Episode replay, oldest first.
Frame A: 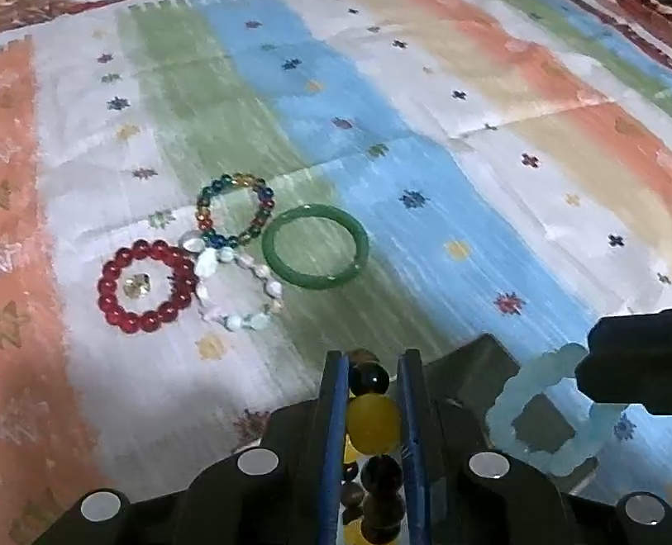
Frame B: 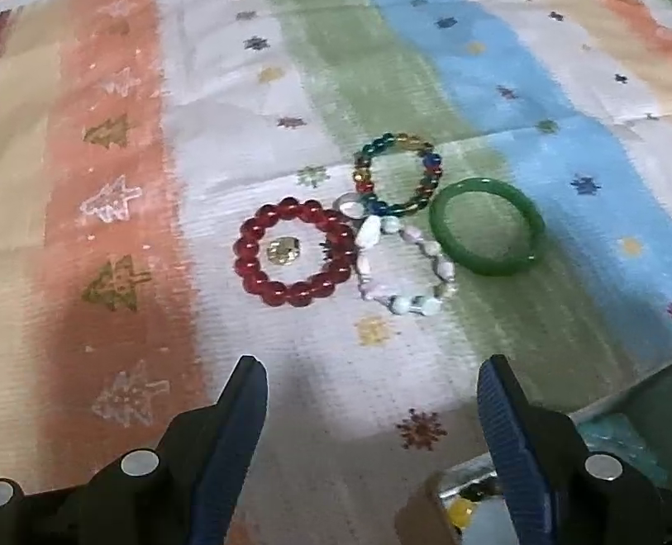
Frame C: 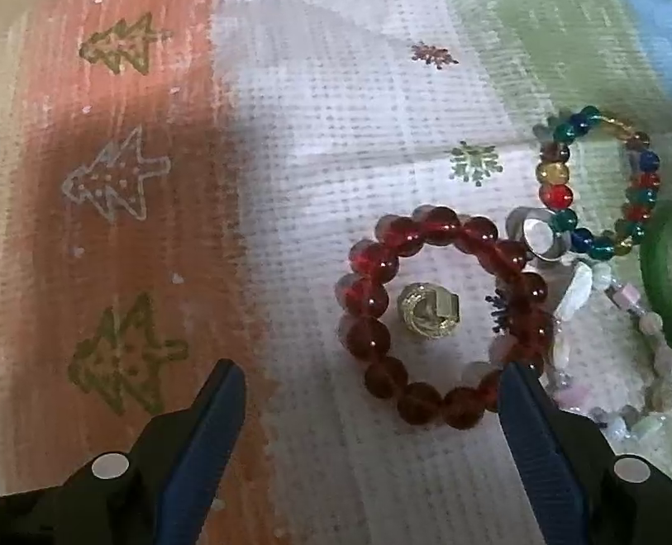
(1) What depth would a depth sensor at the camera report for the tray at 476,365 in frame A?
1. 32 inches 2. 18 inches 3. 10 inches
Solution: 3. 10 inches
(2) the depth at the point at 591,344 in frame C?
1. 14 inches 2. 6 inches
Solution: 2. 6 inches
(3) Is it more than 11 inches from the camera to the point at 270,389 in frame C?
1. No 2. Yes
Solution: 1. No
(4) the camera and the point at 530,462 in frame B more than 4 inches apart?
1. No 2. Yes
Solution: 1. No
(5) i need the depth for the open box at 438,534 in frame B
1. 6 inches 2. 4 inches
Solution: 1. 6 inches
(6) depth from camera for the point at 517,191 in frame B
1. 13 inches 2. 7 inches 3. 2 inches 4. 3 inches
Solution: 1. 13 inches
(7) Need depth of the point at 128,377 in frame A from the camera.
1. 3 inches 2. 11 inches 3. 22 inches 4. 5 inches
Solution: 2. 11 inches
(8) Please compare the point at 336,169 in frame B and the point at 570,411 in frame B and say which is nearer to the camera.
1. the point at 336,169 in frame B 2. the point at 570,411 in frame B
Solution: 2. the point at 570,411 in frame B
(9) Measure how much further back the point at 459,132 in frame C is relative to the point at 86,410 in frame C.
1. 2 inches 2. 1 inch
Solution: 1. 2 inches
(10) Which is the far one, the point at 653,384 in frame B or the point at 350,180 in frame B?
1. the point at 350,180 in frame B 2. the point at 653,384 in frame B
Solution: 1. the point at 350,180 in frame B
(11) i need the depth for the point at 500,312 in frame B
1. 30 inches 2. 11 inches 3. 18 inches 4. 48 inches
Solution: 2. 11 inches
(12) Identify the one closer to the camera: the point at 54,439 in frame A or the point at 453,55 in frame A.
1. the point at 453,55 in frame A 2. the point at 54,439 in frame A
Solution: 2. the point at 54,439 in frame A
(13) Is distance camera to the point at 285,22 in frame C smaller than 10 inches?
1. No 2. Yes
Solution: 2. Yes
